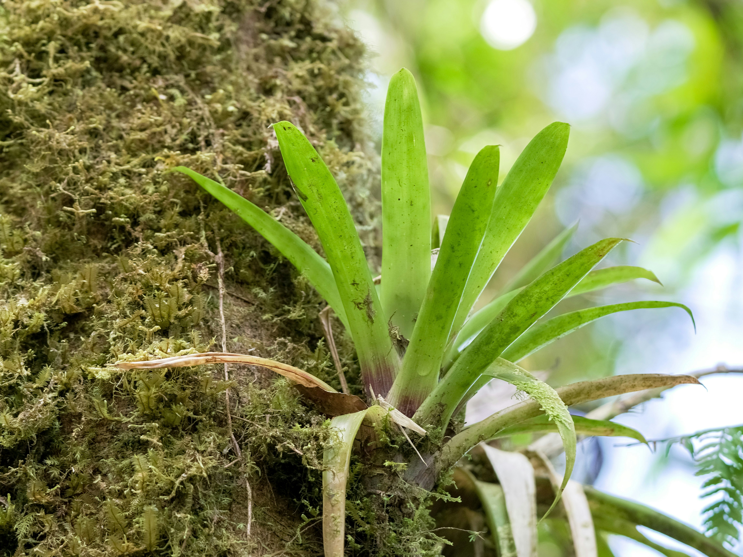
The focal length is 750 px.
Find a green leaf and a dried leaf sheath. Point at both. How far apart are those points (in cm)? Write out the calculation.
Green leaf: pixel (342, 256), depth ≈ 46.4 cm
Dried leaf sheath: pixel (286, 370), depth ≈ 44.9 cm
Difference in the image plane ≈ 7.6 cm
Depth difference = 46.4 − 44.9 = 1.5 cm
Total distance = √(difference in the image plane² + depth difference²) = √(7.6² + 1.5²) = 7.7 cm
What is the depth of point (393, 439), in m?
0.455
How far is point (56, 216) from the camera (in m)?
0.539
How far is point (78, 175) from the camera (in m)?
0.543
